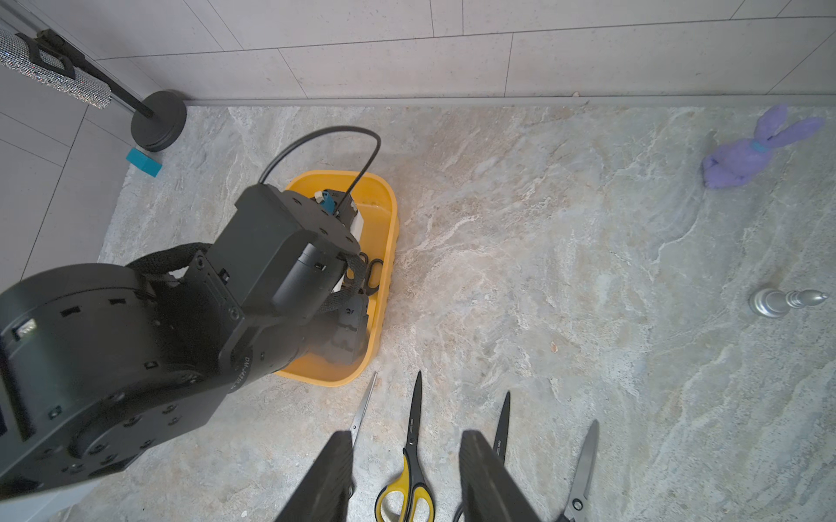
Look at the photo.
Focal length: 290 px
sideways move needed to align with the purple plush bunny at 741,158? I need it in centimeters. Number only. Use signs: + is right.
+34.0
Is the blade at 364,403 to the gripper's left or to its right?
left
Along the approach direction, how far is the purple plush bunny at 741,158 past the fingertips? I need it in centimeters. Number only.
25.7
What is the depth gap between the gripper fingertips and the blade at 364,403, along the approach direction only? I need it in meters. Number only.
0.213
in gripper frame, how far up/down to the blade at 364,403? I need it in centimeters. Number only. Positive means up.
-22.4
